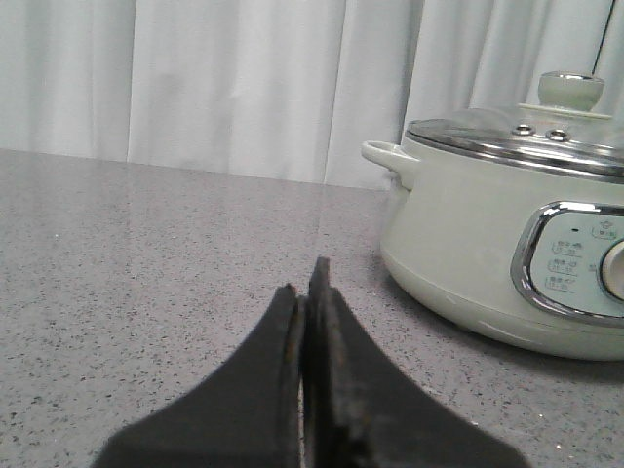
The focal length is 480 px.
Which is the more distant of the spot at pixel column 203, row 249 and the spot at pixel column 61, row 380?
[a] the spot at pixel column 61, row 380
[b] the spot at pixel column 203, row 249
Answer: b
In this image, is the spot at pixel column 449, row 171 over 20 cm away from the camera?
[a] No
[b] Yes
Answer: b
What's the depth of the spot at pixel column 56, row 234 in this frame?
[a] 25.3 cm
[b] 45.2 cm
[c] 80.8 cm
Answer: b
